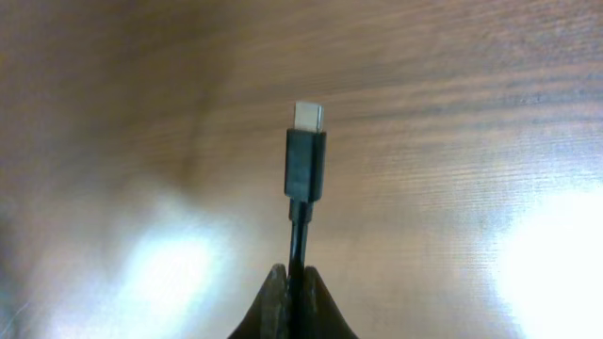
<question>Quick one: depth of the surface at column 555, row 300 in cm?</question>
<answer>About 18.3 centimetres from the camera.</answer>
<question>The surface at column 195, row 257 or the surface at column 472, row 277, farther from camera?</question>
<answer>The surface at column 195, row 257, by depth.</answer>
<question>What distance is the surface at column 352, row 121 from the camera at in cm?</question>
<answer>Approximately 18.1 centimetres.</answer>
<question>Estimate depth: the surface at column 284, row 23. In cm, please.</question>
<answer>Maybe 17.4 centimetres.</answer>
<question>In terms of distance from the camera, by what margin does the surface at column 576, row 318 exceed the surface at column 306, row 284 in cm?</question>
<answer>About 10.5 centimetres.</answer>
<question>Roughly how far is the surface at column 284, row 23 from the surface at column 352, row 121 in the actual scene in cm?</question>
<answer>I get 6.9 centimetres.</answer>
